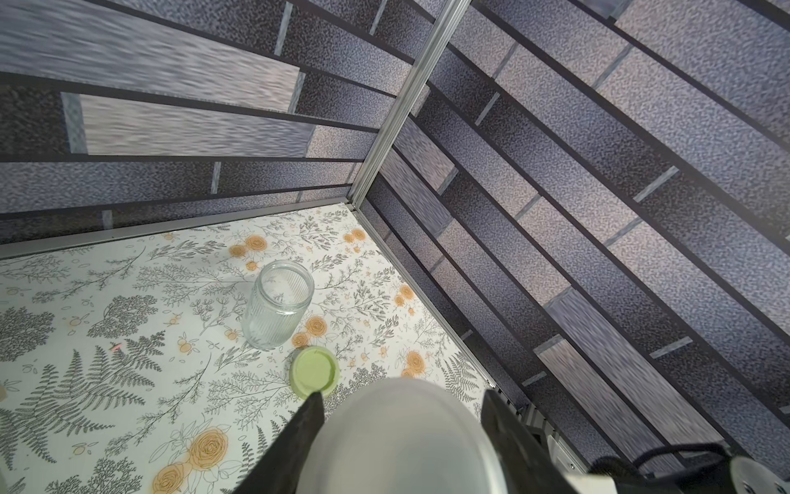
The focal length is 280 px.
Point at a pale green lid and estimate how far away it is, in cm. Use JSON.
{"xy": [314, 373], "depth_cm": 45.5}
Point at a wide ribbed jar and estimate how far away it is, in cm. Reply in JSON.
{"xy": [281, 295], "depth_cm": 37.6}
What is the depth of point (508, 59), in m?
0.57
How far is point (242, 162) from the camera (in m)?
0.55
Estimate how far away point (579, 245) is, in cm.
56.3
